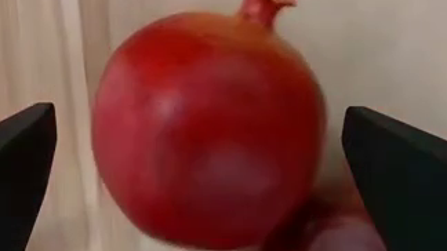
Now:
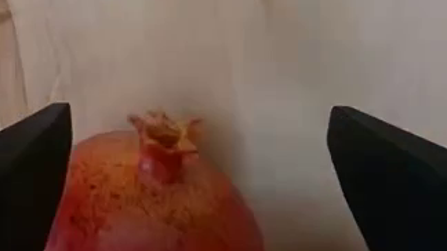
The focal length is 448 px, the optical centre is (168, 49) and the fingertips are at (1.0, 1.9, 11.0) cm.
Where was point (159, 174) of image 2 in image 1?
[262, 16]
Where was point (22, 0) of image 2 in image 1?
out of view
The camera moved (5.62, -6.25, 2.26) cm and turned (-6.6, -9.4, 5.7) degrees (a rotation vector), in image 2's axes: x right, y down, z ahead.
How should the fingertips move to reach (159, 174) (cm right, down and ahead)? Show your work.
Match in image 1: (262, 16)
Lens distortion: small
With the camera's turn undone = (262, 16) rotated by (6.6, 9.4, -5.7) degrees = (338, -53)
Parallax in y = -53 − 174 = -227 px
Pixels from centre = -53 − 49 = -102 px
Depth = (focal length × move down − pixels from centre × move ahead) / parallax = (448 × (-6.25) − (-102) × 2.26) / (-227) = (-2800 − (-230.52)) / (-227) = -2569.48 / (-227) = 11.3 cm
Right of the camera = (x − centre x) × depth / focal length = (159 − 168) × 11.3 / 448 = -0.2 cm
Down from the camera = (y − centre y) × depth / focal length = (174 − 49) × 11.3 / 448 = 3.2 cm
From the fingertips = (right, down, depth) − fingertips = (-0.2, 3.2, 11.3) − (1.0, 1.9, 11.0) = (-1.2, 1.3, 0.3) cm
Is that point where the fingertips would close? maybe
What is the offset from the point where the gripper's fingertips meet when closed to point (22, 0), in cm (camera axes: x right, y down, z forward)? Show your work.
Match in image 1: out of view, so can't triangulate
Depth by eye ≈ 16.2 cm
Right of the camera = (x − centre x) × depth / focal length = (22 − 168) × 16.2 / 448 = -5.3 cm
Down from the camera = (y − centre y) × depth / focal length = (0 − 49) × 16.2 / 448 = -1.8 cm
From the fingertips = (right, down, depth) − fingertips = (-5.3, -1.8, 16.2) − (1.0, 1.9, 11.0) = (-6.3, -3.7, 5.2) cm
Is that point where the fingertips would close? no
